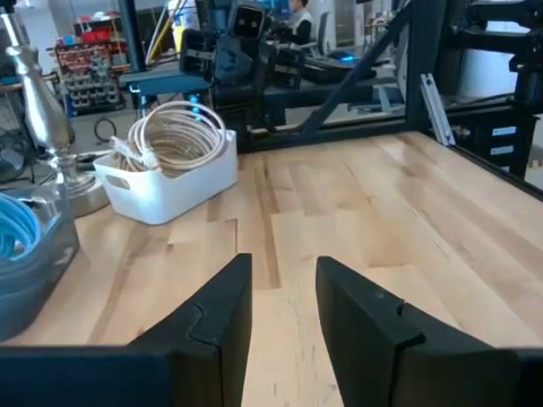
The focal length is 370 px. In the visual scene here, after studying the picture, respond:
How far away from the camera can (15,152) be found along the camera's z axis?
118.87 inches

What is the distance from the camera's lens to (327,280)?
0.093 metres

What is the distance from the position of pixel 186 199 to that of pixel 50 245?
0.549 feet

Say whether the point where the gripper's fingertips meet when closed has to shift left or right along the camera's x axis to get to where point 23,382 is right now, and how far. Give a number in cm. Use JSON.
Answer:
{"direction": "left", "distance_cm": 2.9}

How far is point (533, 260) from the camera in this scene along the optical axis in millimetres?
363

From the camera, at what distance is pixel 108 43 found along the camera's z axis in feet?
11.554

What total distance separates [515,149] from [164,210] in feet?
3.031

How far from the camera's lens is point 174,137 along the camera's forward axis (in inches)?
22.01

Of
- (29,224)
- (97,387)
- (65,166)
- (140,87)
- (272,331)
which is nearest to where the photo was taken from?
(97,387)

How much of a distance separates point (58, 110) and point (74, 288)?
0.319 m

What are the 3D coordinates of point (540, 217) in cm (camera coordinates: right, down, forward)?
(30.2, 1.6, 42.6)

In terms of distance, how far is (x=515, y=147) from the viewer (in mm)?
961

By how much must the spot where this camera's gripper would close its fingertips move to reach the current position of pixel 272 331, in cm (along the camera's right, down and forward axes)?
(-0.4, 8.1, 17.9)

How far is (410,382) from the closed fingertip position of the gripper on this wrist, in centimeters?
5.7

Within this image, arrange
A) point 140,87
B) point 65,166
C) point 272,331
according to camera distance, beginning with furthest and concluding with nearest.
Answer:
1. point 140,87
2. point 65,166
3. point 272,331

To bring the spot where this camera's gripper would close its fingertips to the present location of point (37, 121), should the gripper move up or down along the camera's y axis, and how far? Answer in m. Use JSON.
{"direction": "up", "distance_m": 0.143}

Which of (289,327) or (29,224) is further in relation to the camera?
(29,224)

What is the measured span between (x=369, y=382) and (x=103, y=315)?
30.8 cm

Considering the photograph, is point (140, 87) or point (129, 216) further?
point (140, 87)

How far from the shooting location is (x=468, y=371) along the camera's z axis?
4.3cm

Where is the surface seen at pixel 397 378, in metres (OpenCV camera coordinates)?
(0.020, 0.028, 0.059)

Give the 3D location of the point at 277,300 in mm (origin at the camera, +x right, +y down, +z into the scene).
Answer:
(5, 85, 322)

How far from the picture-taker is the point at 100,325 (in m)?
0.308

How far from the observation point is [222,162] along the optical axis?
1.718 feet

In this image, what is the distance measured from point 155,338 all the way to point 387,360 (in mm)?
39

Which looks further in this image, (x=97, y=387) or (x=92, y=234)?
(x=92, y=234)

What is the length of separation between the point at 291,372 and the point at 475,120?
0.880 meters
